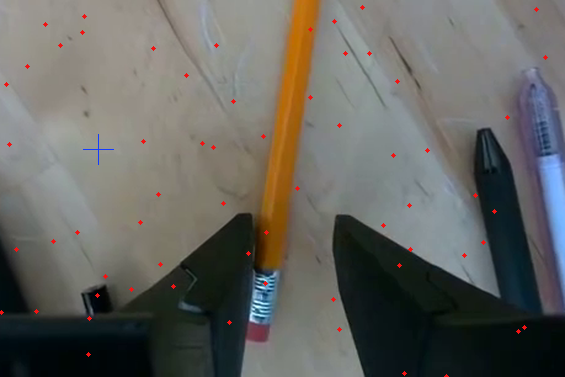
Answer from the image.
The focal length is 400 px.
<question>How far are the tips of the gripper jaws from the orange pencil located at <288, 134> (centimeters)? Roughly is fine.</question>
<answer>3 cm</answer>
